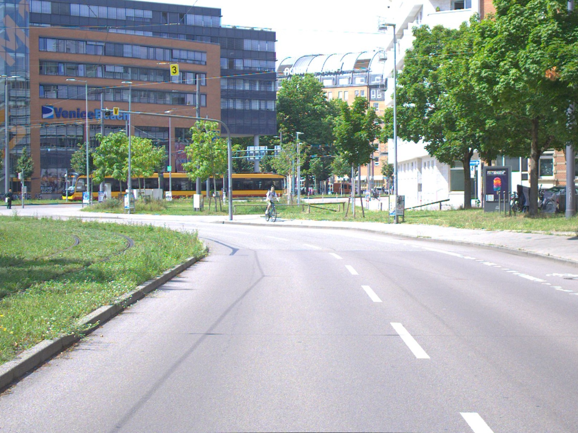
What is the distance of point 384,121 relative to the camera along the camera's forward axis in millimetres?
61884

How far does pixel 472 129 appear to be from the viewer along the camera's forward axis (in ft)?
207

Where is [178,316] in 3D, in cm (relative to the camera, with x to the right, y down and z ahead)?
(-128, 115, 1440)

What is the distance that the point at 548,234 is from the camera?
122 feet

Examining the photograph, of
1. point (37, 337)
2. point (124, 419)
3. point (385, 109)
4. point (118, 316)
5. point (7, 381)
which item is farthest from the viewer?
point (385, 109)

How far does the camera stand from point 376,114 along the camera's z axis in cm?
6090

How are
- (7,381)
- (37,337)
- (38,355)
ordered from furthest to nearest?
(37,337) > (38,355) > (7,381)

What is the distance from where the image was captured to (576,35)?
33185 mm

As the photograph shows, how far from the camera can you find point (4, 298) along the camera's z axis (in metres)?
14.8

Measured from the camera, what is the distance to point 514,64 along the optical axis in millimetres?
34646

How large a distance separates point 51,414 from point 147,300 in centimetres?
757

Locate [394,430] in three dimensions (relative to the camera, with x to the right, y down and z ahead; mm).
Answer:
(665, 1340, 7805)

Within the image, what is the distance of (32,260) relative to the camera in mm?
22515

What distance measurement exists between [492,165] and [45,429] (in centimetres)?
7059

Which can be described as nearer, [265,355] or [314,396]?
[314,396]

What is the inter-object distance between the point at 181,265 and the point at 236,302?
619 cm

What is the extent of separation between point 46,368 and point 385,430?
3.52m

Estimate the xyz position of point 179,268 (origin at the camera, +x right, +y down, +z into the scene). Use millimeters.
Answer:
(-1907, 901, 21534)

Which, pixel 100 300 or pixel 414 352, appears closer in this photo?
pixel 414 352

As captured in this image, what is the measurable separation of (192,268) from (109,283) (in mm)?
6146

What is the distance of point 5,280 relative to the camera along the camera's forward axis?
17.7 m

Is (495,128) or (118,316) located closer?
(118,316)

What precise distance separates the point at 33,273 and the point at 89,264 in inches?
99.0
